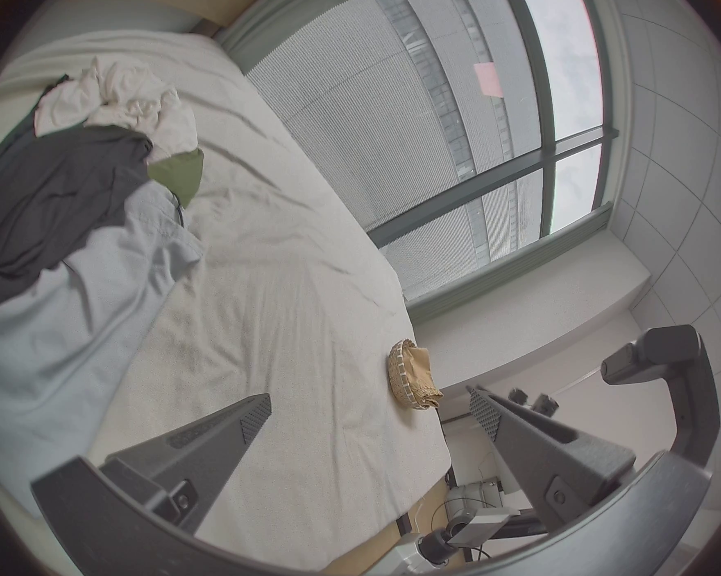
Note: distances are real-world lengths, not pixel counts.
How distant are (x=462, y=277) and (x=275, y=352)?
196.6 cm

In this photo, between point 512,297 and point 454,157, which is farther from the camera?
point 512,297

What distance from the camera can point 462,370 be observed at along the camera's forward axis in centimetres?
181.3

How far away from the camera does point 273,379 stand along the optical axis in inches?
12.21

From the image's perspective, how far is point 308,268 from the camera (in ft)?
1.794

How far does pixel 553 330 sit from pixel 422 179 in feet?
5.818

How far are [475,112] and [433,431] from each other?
1.829 m

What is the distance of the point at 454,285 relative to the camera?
1913mm

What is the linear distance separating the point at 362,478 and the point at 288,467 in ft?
0.654

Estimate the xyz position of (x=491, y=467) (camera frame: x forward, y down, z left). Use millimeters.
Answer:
(1640, 1995, -1440)

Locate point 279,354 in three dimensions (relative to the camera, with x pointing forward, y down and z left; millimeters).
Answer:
(348, 116, 142)

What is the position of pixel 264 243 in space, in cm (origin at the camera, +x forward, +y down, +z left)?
(42.6, -9.5, 20.6)

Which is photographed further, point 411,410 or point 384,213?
point 384,213

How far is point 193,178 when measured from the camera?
287 millimetres

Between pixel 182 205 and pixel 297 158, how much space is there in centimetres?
70.1

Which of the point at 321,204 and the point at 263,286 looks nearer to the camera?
the point at 263,286

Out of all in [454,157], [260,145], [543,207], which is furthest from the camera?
[543,207]

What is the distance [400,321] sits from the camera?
1157 mm

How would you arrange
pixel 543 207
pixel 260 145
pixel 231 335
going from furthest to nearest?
pixel 543 207 → pixel 260 145 → pixel 231 335

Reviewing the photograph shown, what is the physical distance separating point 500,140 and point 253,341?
1.778 metres

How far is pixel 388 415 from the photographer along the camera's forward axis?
0.571 m

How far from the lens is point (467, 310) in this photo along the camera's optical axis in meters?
2.017

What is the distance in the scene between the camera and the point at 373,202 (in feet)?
4.690
